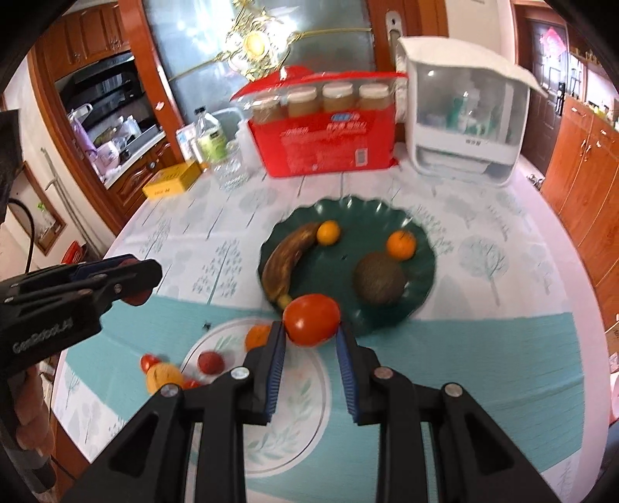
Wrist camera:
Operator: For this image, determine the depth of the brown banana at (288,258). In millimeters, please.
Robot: About 303 mm.
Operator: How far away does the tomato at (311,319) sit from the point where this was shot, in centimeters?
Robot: About 10.9 cm.
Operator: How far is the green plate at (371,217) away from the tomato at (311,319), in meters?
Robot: About 0.284 m.
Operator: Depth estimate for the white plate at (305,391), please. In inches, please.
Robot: About 9.2 in.
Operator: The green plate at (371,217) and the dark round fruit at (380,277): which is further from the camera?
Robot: The green plate.
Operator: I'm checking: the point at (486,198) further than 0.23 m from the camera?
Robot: Yep.
